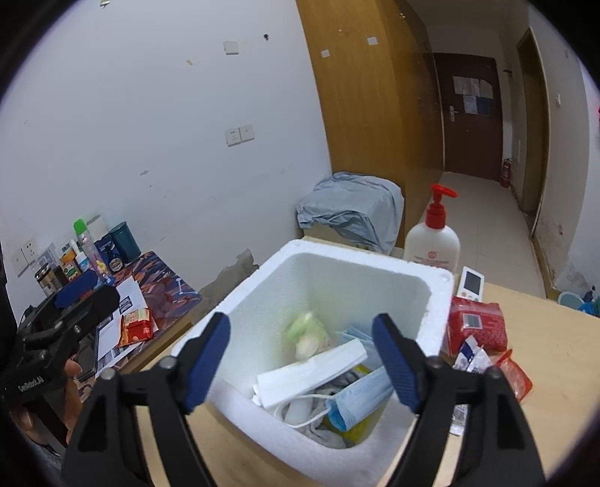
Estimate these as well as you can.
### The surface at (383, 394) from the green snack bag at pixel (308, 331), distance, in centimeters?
Around 10cm.

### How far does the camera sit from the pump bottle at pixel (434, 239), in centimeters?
Around 25cm.

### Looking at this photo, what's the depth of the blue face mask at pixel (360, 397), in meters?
Around 0.16m.

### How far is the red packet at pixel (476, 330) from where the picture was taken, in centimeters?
Around 21cm.

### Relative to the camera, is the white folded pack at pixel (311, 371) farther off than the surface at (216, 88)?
No.

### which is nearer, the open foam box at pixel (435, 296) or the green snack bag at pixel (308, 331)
The open foam box.

